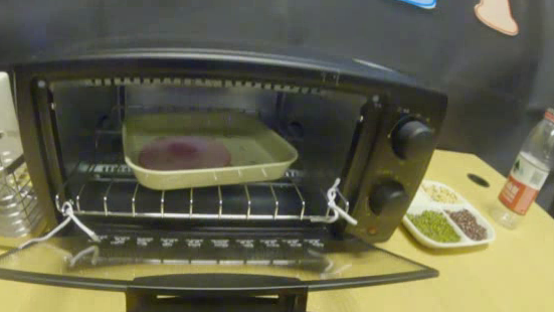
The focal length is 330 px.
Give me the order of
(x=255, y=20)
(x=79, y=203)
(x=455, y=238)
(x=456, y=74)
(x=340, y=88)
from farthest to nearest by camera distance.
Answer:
(x=456, y=74)
(x=255, y=20)
(x=455, y=238)
(x=79, y=203)
(x=340, y=88)

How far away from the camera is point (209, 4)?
18.86 inches

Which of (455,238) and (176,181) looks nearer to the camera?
(176,181)

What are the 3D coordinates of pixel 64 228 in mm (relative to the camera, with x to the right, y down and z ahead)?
(-201, 76, 252)

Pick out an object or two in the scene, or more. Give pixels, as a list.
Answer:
- black electric oven [227,131]
- plastic bottle [526,167]

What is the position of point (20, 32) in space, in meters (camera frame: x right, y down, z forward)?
(-0.420, -0.272, 0.392)

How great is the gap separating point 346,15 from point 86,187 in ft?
1.75

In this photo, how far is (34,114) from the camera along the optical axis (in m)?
0.20

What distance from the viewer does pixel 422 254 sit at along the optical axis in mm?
348

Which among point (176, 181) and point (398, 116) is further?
point (176, 181)

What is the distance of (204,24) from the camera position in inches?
19.37

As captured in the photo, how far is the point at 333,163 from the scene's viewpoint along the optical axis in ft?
1.06

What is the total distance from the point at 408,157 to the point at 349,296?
0.15 metres

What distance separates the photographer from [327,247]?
282 mm

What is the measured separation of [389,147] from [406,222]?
0.551 feet

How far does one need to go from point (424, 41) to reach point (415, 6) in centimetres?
8.6

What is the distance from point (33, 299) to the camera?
0.641ft

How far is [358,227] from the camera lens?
310 mm
